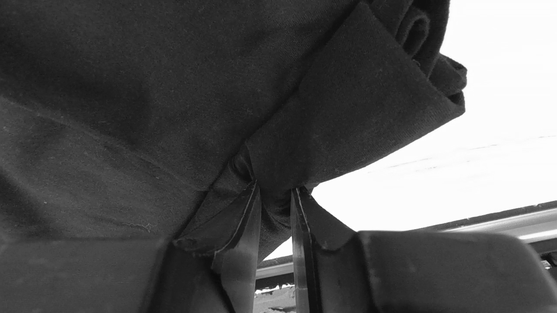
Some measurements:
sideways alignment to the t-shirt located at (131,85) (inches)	2.4 to the left
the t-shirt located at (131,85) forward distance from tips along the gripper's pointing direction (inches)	0.6
